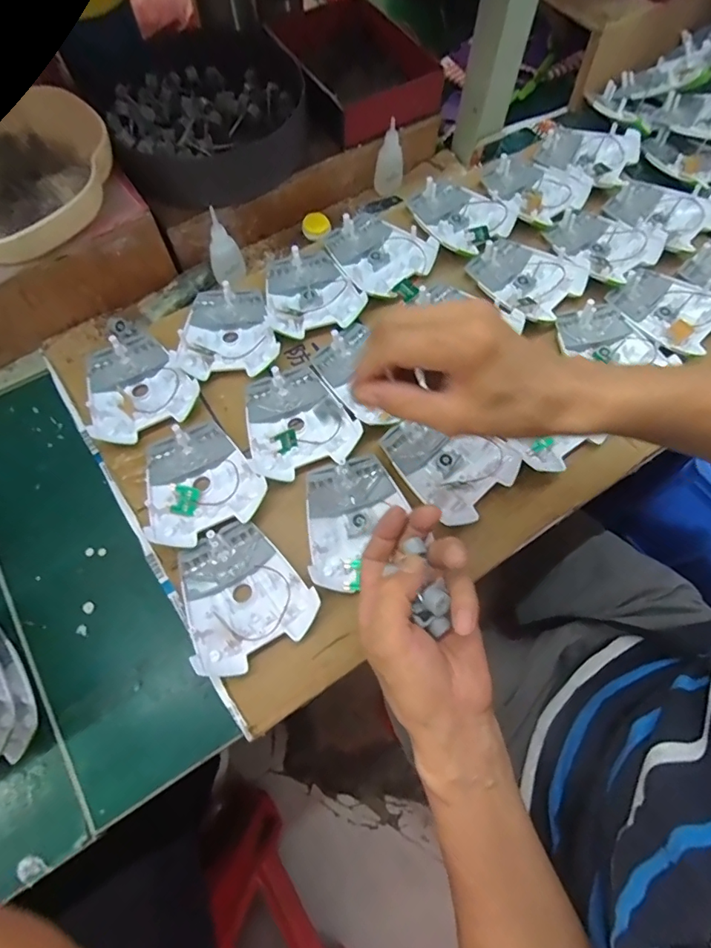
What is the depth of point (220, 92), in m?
0.50
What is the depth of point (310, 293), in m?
0.50
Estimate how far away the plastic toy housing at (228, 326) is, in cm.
48.6
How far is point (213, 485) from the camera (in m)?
0.42
